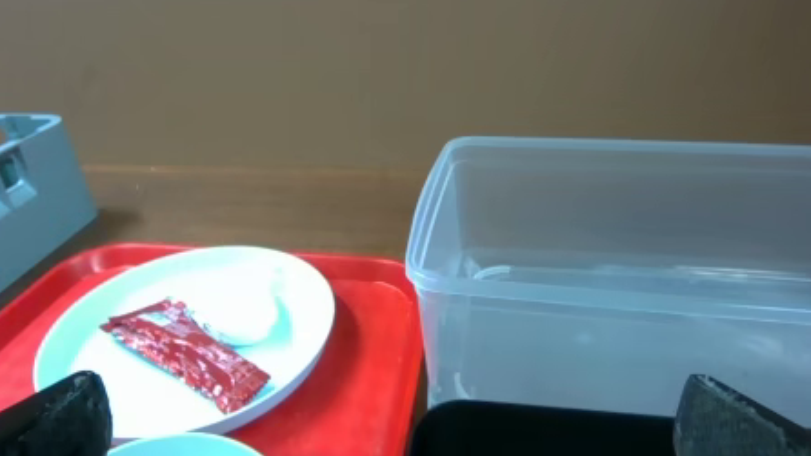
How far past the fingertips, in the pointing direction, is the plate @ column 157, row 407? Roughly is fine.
0.18m
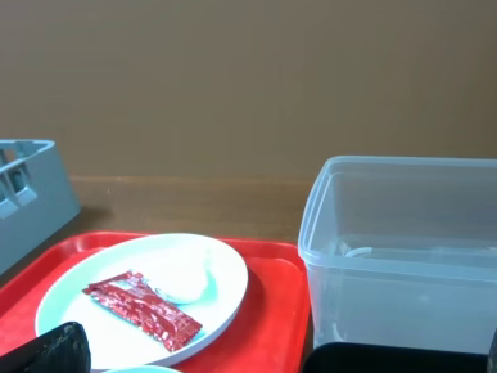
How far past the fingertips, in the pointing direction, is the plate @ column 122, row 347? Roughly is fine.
0.18m
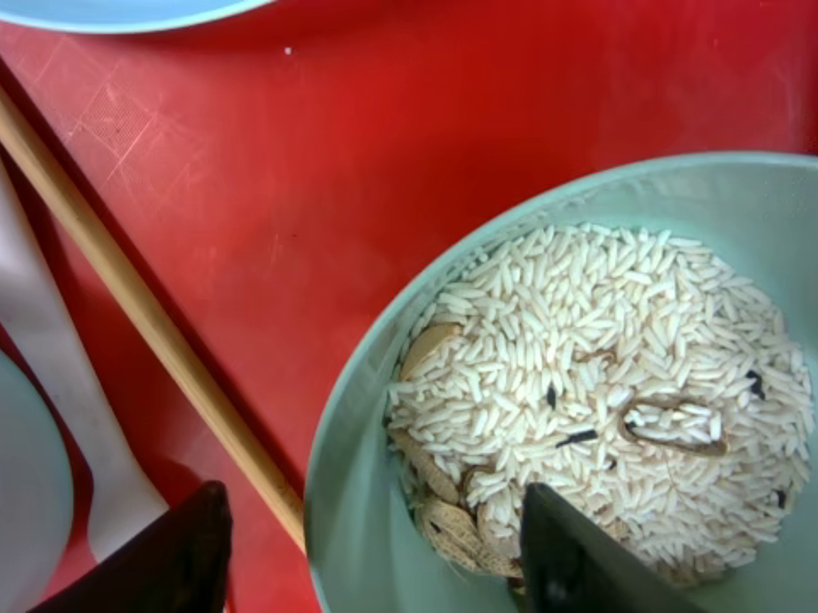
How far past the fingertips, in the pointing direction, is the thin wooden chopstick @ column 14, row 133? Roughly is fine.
0.05m
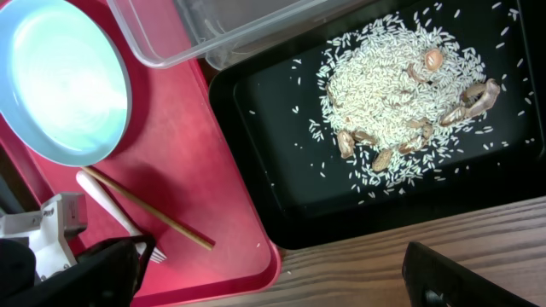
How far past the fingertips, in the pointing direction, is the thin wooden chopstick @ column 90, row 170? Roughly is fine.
0.23m
